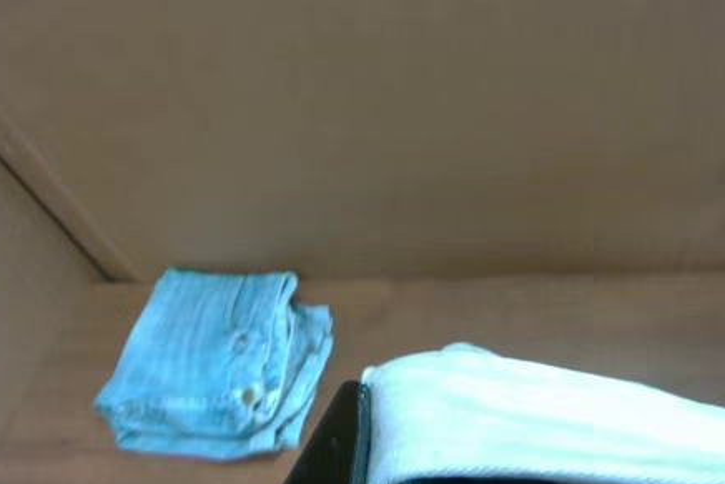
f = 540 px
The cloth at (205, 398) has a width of 26.5 centimeters.
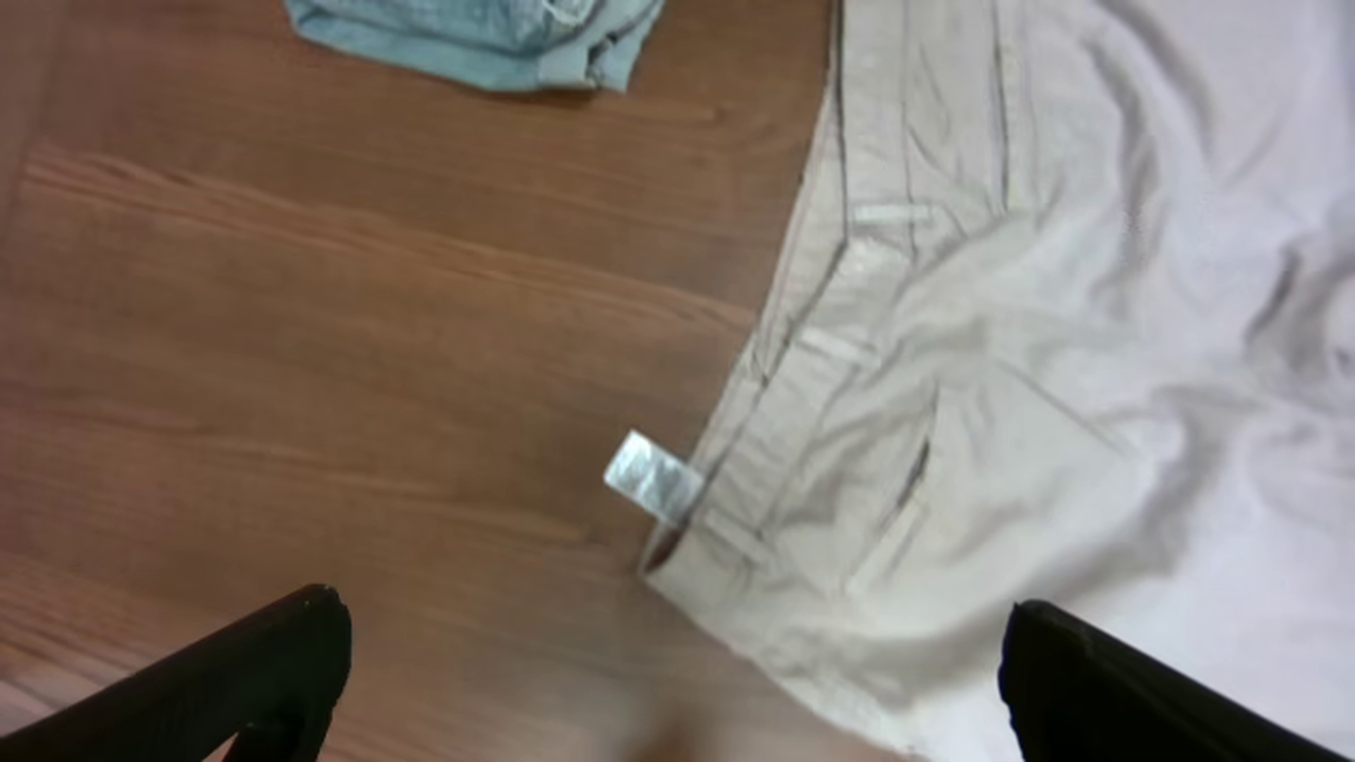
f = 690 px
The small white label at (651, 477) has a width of 3.7 centimeters.
